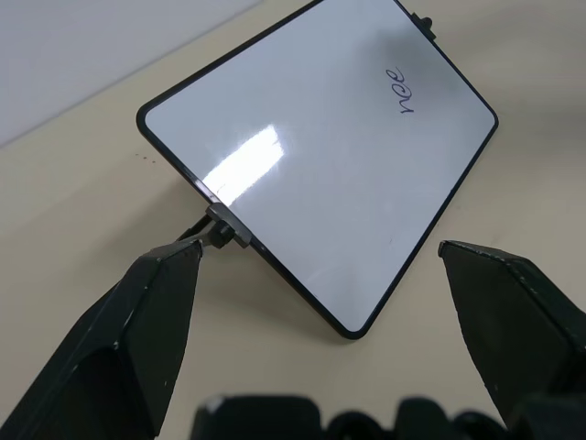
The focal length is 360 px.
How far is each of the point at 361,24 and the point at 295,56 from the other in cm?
8.4

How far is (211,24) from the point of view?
0.473m

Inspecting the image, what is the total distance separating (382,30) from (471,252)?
11.55 inches

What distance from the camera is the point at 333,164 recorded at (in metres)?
0.259

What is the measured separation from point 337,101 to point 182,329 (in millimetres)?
232

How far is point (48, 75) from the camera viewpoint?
370mm

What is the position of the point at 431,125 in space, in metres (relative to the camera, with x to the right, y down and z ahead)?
(0.121, -0.084, 0.315)

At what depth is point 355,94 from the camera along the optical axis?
0.938ft

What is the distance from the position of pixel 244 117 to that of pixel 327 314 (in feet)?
0.454

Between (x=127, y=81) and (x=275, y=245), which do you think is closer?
(x=275, y=245)

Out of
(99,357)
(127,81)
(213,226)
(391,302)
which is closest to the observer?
(99,357)

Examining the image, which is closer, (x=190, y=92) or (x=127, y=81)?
(x=190, y=92)

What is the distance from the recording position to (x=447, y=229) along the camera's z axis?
29.3cm

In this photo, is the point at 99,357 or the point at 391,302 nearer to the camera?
the point at 99,357

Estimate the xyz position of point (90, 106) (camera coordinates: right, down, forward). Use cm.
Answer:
(-23.4, -13.2, 41.3)

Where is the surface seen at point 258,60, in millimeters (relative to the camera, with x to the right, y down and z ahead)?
(-24, -114, 256)

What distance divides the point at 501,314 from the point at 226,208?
16.5 centimetres

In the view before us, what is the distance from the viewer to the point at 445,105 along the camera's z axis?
1.085 feet

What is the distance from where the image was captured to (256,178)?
23.1cm

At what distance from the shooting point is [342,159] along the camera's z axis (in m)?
0.264

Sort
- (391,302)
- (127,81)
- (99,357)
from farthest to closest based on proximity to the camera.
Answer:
(127,81) → (391,302) → (99,357)

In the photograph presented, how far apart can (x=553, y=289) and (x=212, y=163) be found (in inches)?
7.40

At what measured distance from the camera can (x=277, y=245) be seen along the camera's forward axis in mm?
224
